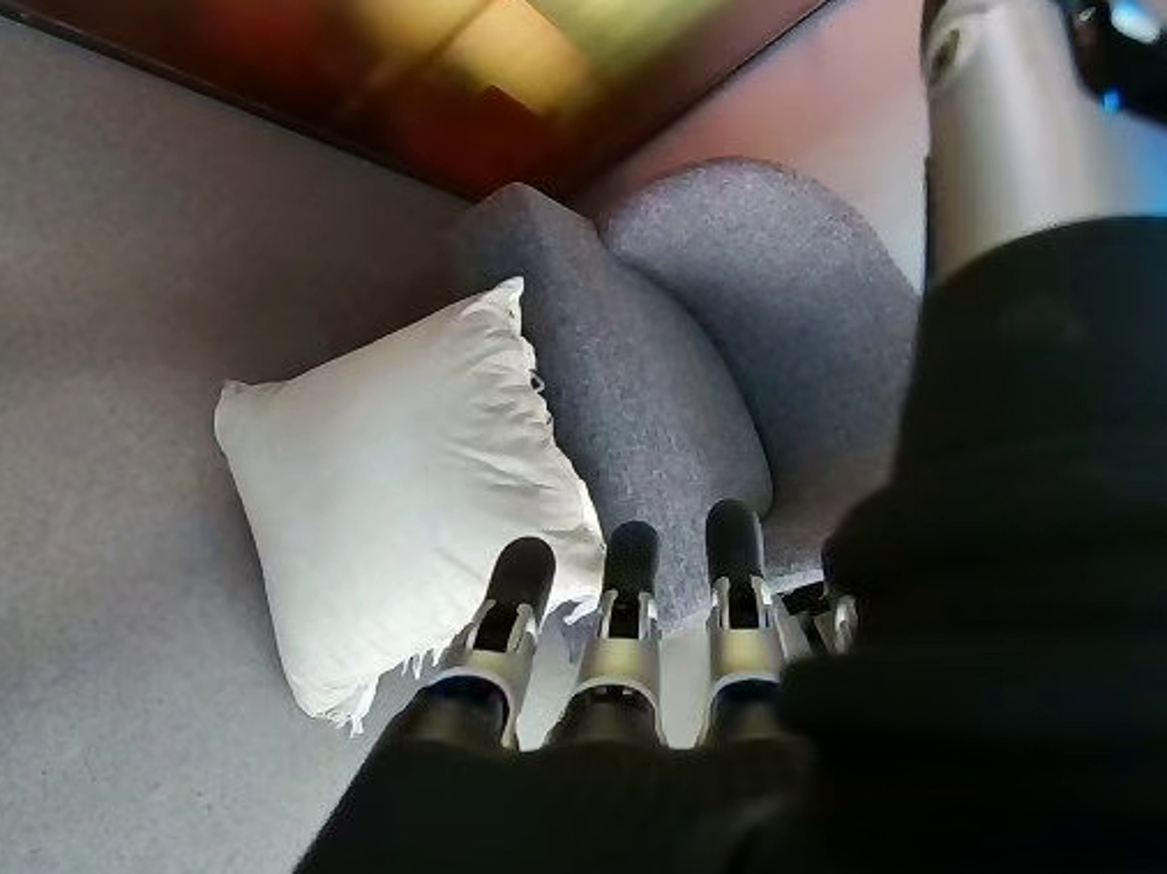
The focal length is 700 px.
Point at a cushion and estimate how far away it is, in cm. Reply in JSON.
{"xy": [400, 476], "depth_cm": 73.1}
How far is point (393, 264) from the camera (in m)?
1.281
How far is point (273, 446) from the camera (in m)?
0.783
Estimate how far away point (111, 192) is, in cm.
89.2
